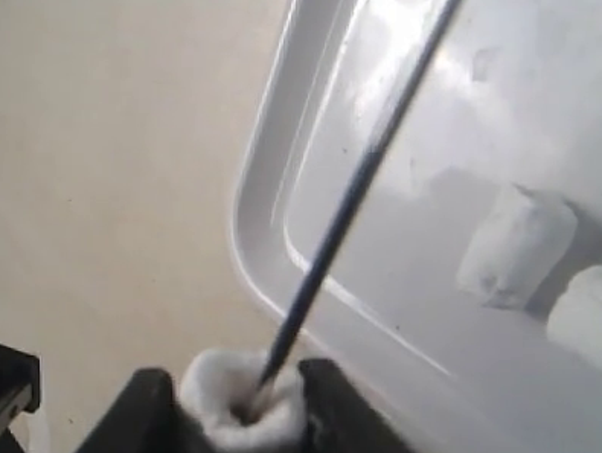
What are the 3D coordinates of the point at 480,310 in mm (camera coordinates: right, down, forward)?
(45, 21, 196)

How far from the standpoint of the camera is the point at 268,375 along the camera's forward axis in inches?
4.38

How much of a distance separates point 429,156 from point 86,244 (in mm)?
186

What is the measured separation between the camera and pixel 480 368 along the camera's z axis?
7.73 inches

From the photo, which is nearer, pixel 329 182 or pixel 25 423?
pixel 329 182

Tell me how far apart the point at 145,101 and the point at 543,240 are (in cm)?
18.3

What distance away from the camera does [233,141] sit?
26.5 centimetres

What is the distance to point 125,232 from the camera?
1.026 ft

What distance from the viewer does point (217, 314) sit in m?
0.270

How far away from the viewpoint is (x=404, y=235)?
0.697 ft

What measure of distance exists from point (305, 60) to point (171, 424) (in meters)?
0.154

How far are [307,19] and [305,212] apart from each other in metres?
0.060

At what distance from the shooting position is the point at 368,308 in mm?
221

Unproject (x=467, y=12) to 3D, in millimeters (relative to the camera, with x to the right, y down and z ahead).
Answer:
(43, -55, 200)

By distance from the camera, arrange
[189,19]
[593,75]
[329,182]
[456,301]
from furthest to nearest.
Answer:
[189,19] → [329,182] → [456,301] → [593,75]

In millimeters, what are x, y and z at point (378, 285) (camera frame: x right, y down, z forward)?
(22, 17, 219)

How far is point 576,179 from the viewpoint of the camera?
0.180m

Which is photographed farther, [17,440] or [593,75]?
[17,440]

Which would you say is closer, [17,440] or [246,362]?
[246,362]

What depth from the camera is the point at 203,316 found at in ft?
0.905

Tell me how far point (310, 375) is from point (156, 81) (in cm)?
21.3

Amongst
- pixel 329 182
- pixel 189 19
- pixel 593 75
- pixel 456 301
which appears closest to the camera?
pixel 593 75
